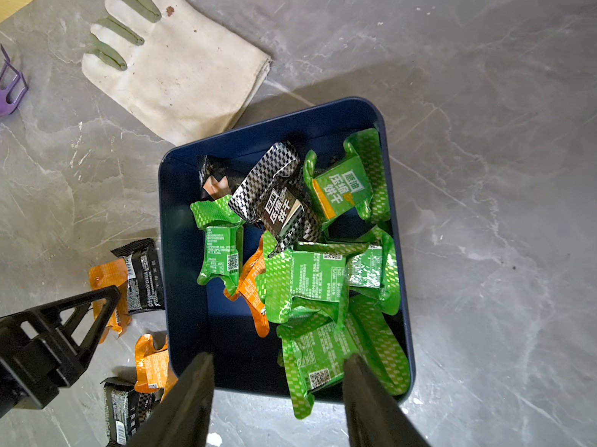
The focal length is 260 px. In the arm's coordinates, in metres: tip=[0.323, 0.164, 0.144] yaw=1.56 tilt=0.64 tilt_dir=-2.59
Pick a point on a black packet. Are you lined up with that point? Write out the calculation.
Black packet: pixel (145, 293)
Spot straight below the gripper: (322, 307)
Offset right in the image ≈ -0.203 m
Offset up in the image ≈ -0.013 m, after correcting for the viewing angle (in raw pixels, the point is above the landing spot)
Image right, in the arm's axes = (cos(yaw), sin(yaw)) = (cos(1.56), sin(1.56)) = (0.011, 1.000)
Image up, in the arm's axes = (-sin(yaw), cos(yaw)) = (-1.000, 0.011)
Move = offset right * image right + offset up * image up = -0.203 * (0.011, 1.000) + (-0.013) * (-1.000, 0.011) = (0.011, -0.203) m
Goal = tip + move = (0.323, 0.164) + (0.011, -0.203) = (0.334, -0.039) m
Length of the move = sqrt(0.011^2 + (-0.203)^2) = 0.203 m
Lined up (within 0.02 m)? 0.203 >= 0.02, so no
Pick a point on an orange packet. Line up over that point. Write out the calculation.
Orange packet: pixel (107, 274)
Spot straight below the gripper: (322, 307)
Offset right in the image ≈ -0.275 m
Offset up in the image ≈ 0.001 m
Image right, in the arm's axes = (cos(yaw), sin(yaw)) = (cos(1.56), sin(1.56)) = (0.011, 1.000)
Image up, in the arm's axes = (-sin(yaw), cos(yaw)) = (-1.000, 0.011)
Move = offset right * image right + offset up * image up = -0.275 * (0.011, 1.000) + 0.001 * (-1.000, 0.011) = (-0.004, -0.275) m
Goal = tip + move = (0.323, 0.164) + (-0.004, -0.275) = (0.319, -0.111) m
Length of the move = sqrt((-0.004)^2 + (-0.275)^2) = 0.275 m
Already lined up (within 0.02 m)? 0.275 >= 0.02, so no
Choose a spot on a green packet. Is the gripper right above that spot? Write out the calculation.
Green packet: pixel (216, 219)
Spot straight below the gripper: (322, 307)
Offset right in the image ≈ -0.109 m
Offset up in the image ≈ 0.062 m
Image right, in the arm's axes = (cos(yaw), sin(yaw)) = (cos(1.56), sin(1.56)) = (0.011, 1.000)
Image up, in the arm's axes = (-sin(yaw), cos(yaw)) = (-1.000, 0.011)
Move = offset right * image right + offset up * image up = -0.109 * (0.011, 1.000) + 0.062 * (-1.000, 0.011) = (-0.063, -0.108) m
Goal = tip + move = (0.323, 0.164) + (-0.063, -0.108) = (0.260, 0.056) m
Length of the move = sqrt((-0.063)^2 + (-0.108)^2) = 0.125 m
Lined up (within 0.02 m)? 0.125 >= 0.02, so no
